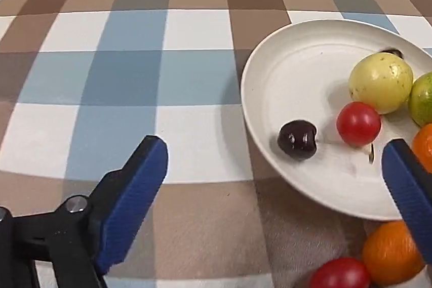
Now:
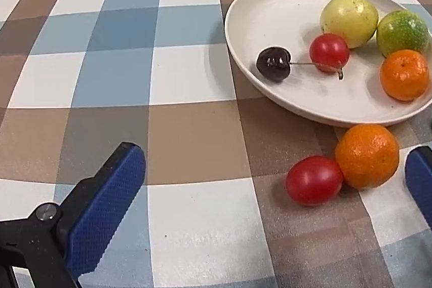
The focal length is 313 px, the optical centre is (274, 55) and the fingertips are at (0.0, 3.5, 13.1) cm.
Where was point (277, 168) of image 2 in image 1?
[298, 262]
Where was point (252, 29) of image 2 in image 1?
[271, 87]
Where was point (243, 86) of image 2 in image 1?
[260, 163]
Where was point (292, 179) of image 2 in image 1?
[316, 281]
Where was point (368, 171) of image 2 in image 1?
[396, 273]
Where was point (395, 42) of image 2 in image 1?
[431, 113]
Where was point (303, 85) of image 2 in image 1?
[328, 161]
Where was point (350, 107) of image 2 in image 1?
[378, 189]
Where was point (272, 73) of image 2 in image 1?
[295, 153]
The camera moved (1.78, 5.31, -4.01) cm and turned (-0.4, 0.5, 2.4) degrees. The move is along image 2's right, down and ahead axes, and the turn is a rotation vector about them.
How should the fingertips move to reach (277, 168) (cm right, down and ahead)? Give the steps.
In image 1: (298, 262)
Lens distortion: too large to triangulate
Depth ≈ 21.3 cm
Right of the camera ≈ 0.2 cm
Down from the camera ≈ 8.0 cm
From the fingertips = (right, down, depth) − fingertips = (0.2, 8.0, 21.3) − (0.0, 3.5, 13.1) = (0.2, 4.5, 8.2) cm
Would closing now pinch that exact spot? no
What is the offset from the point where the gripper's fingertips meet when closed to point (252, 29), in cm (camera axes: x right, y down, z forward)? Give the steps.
In image 1: (271, 87)
Lens distortion: small
With the camera's turn undone = (271, 87) rotated by (0.4, -0.5, -2.4) degrees = (270, 85)
Disparity in y = 85 − 29 = 56 px
Pixels from centre = 85 − 55 = 30 px
Depth = (focal length × move down − pixels from centre × move ahead) ÷ disparity = (313 × 5.31 − 30 × (-4.01)) ÷ 56 = (1662.03 − (-120.3)) ÷ 56 = 1782.33 ÷ 56 = 31.8 cm
Right of the camera = (x − centre x) × depth ÷ focal length = (252 − 274) × 31.8 ÷ 313 = -2.2 cm
Down from the camera = (y − centre y) × depth ÷ focal length = (29 − 55) × 31.8 ÷ 313 = -2.6 cm
From the fingertips = (right, down, depth) − fingertips = (-2.2, -2.6, 31.8) − (0.0, 3.5, 13.1) = (-2.2, -6.1, 18.7) cm
Would closing now pinch that exact spot? no
